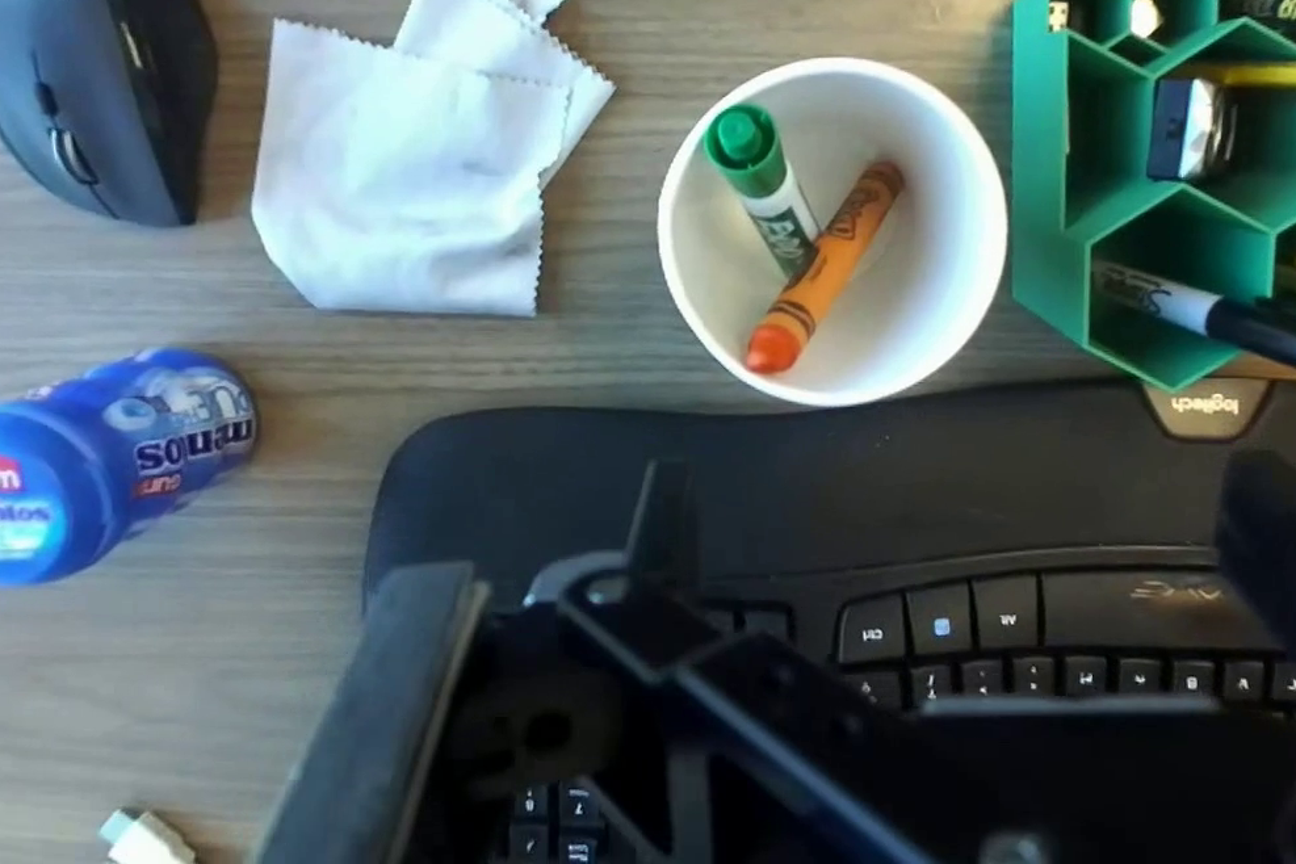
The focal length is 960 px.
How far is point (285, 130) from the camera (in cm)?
34.2
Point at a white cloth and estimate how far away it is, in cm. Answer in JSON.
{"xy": [410, 168], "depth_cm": 34.3}
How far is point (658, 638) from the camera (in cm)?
10.5
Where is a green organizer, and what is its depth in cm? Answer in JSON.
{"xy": [1045, 155], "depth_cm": 30.4}
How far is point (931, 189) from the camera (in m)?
0.300
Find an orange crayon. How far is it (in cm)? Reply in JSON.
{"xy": [834, 261], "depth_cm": 28.2}
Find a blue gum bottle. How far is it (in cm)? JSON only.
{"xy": [93, 464], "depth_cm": 28.4}
